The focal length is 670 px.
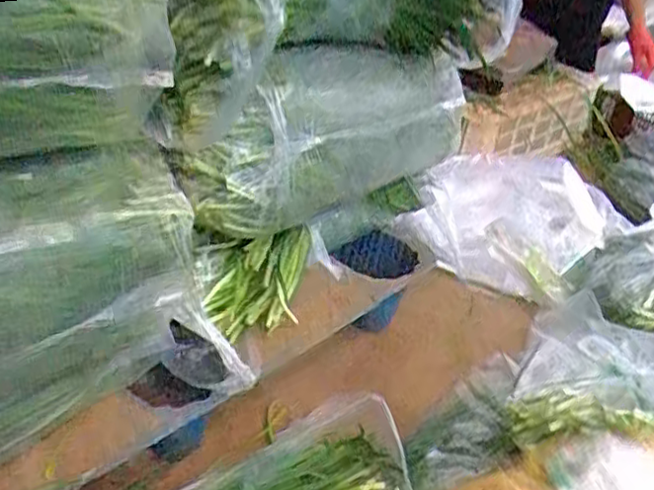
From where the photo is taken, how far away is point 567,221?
48.44 inches

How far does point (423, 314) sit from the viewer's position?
3.878ft

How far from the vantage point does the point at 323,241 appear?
100.8cm

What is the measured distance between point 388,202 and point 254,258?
1.061 ft

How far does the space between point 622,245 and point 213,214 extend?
76.4cm

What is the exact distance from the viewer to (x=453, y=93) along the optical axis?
108.4 cm

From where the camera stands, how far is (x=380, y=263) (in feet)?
4.114

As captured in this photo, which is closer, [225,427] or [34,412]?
[34,412]

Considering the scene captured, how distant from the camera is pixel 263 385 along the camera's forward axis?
939mm

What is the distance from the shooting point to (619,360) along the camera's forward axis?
820 millimetres

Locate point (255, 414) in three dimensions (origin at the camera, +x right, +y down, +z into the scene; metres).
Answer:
(-0.102, 0.241, 0.958)

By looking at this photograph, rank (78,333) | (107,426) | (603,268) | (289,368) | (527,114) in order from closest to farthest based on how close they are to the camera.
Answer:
(78,333) → (107,426) → (289,368) → (603,268) → (527,114)

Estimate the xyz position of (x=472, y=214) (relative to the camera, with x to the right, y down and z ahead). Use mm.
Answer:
(287, -59, 1330)

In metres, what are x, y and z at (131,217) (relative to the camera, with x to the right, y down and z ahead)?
(-0.182, -0.025, 0.629)

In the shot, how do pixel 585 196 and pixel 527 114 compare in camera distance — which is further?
pixel 527 114

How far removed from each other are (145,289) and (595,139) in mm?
1467

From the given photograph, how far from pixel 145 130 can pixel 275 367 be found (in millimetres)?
361

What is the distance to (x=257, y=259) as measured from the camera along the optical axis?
0.851 meters

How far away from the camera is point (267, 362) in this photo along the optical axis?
2.978 ft

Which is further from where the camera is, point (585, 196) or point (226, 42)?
point (585, 196)

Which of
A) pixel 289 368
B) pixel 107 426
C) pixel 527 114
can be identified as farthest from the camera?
pixel 527 114

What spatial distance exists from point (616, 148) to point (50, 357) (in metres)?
1.596

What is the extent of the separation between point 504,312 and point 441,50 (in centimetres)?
49.0
